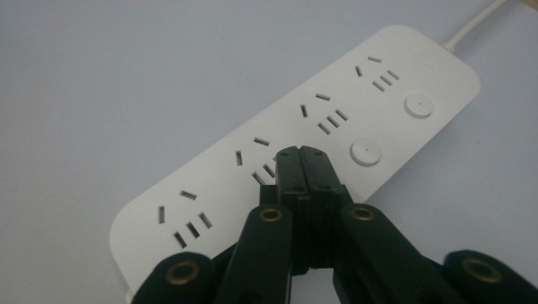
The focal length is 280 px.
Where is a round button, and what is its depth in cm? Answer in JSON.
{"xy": [364, 147], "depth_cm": 13.3}
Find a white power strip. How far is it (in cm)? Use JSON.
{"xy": [368, 110], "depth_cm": 14.3}
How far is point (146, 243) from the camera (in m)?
0.11
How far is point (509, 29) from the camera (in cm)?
21.5
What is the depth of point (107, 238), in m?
0.14
